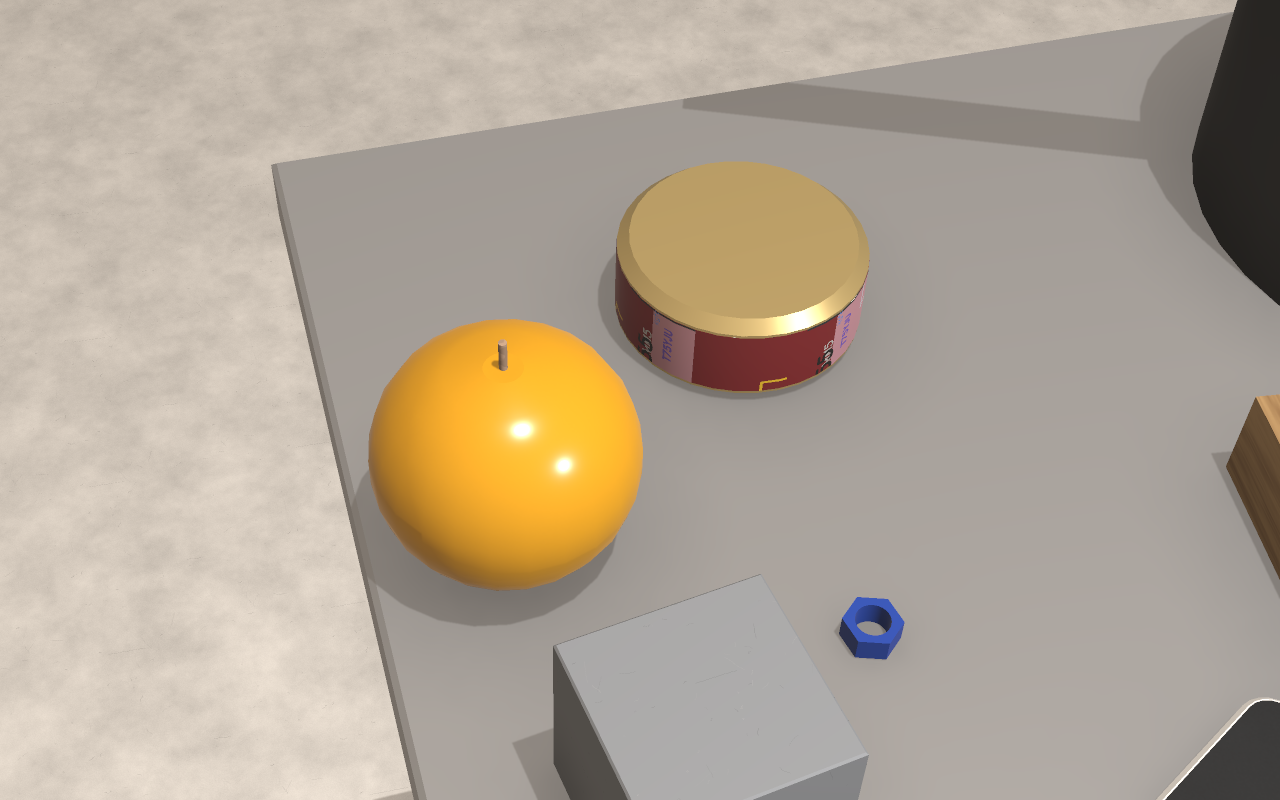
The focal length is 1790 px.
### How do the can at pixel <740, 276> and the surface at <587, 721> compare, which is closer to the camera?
surface at <587, 721>

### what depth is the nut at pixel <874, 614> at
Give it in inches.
21.1

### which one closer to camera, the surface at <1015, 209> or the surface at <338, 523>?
surface at <1015, 209>

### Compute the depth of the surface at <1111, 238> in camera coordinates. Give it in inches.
25.8

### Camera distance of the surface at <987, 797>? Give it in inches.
19.7

